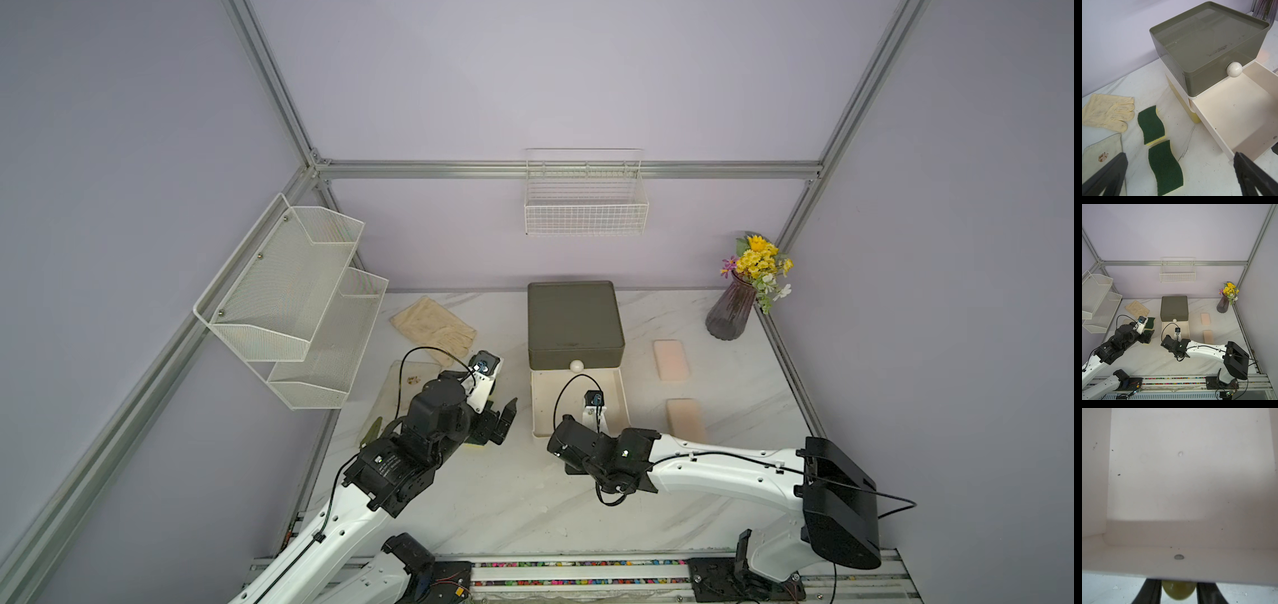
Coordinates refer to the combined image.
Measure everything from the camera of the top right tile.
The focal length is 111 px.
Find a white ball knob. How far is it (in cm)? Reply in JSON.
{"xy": [1234, 69], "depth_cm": 21.5}
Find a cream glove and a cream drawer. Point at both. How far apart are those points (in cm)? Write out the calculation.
Cream glove: pixel (1104, 112), depth: about 44.0 cm
Cream drawer: pixel (1214, 130), depth: about 21.2 cm
Offset across the image: about 37.2 cm
Depth offset = 44.0 - 21.2 = 22.8 cm
Distance = sqrt(offset across the image^2 + depth offset^2) = sqrt(37.2^2 + 22.8^2) = 43.6 cm
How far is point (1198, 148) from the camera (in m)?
0.32
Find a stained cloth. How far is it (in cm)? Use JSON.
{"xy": [1100, 162], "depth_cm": 34.1}
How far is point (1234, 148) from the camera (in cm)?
24.0
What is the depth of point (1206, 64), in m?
0.20
